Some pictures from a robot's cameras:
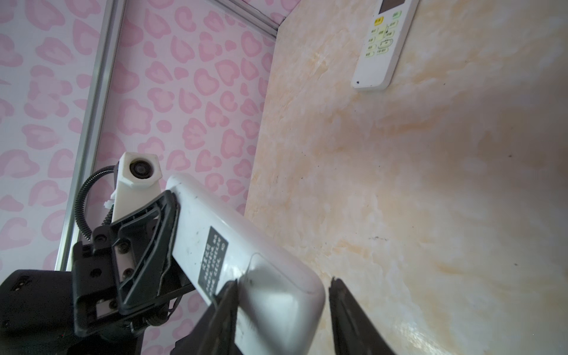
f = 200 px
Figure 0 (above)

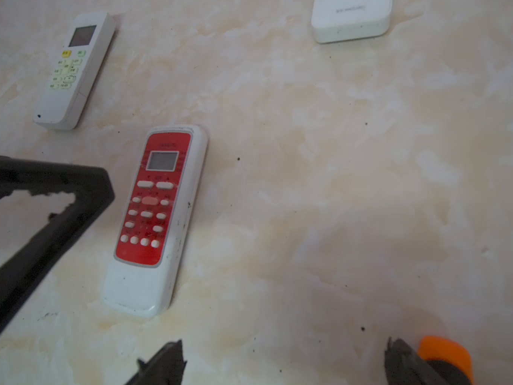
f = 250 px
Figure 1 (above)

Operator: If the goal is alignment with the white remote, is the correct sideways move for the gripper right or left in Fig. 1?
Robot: Left.
